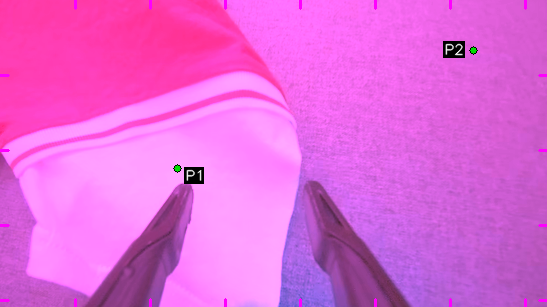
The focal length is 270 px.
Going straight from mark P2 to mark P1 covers 19.9 cm.
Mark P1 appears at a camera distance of 12.7 cm.
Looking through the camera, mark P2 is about 18.9 cm away.
